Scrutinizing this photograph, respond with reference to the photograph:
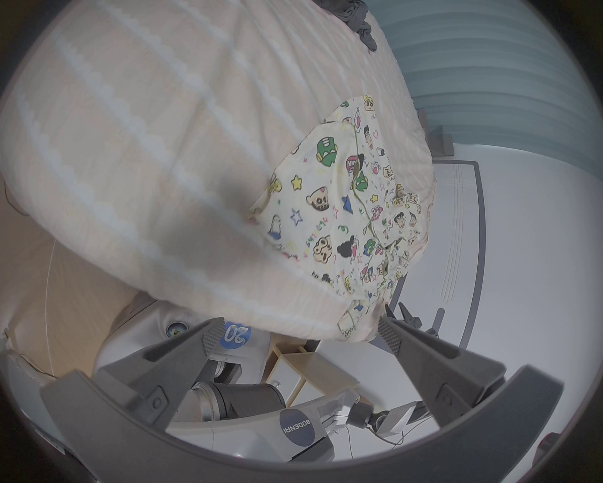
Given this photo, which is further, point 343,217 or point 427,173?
point 427,173

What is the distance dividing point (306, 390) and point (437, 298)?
31.82 inches

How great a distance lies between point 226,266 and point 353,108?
0.400 meters

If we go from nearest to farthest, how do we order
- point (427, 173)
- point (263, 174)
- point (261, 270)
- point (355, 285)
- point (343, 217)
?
point (263, 174), point (261, 270), point (343, 217), point (355, 285), point (427, 173)

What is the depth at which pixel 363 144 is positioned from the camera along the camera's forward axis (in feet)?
1.092

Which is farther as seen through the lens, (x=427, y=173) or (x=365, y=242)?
(x=427, y=173)

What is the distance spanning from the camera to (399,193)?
1.700ft

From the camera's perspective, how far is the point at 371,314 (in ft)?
1.871

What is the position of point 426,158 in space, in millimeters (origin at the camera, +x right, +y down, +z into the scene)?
(637, -420, 635)

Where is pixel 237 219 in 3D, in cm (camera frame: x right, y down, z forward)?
(-7.2, -2.5, 17.8)

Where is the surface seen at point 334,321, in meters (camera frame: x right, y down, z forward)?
(0.088, 0.202, 0.381)

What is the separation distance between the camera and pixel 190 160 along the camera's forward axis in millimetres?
131

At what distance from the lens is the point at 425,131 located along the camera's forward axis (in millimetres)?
1008

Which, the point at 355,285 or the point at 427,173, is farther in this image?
the point at 427,173

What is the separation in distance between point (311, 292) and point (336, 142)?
0.880 ft

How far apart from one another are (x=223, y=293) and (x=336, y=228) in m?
0.222

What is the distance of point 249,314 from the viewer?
218 millimetres

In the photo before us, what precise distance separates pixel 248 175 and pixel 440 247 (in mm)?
1064

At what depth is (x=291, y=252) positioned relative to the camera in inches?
9.45

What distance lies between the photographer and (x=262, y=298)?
0.727 ft

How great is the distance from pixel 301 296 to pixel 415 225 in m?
0.543

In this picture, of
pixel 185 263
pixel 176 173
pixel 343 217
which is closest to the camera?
pixel 176 173

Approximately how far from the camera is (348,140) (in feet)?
0.819
